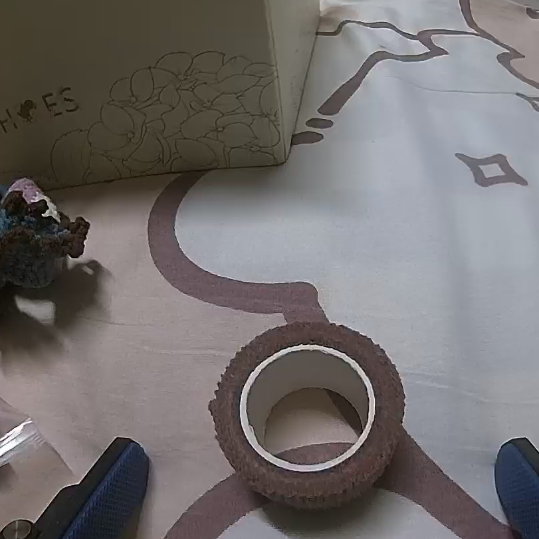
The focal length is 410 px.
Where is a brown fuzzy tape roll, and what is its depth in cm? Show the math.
Location: (288, 358)
Edge pixels: (225, 371), (393, 455)
Apparent size = sqrt((393 - 225)^2 + (455 - 371)^2) = 188 px
Actual size ≈ 4.1 cm
Distance from the camera = focal length * actual size / apparent size = 410 * 4.1 / 188 = 8.9 cm
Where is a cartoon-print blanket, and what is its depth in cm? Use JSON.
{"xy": [480, 202], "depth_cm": 14.8}
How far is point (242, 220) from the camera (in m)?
0.146
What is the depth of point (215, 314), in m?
0.123
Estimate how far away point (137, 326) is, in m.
0.121
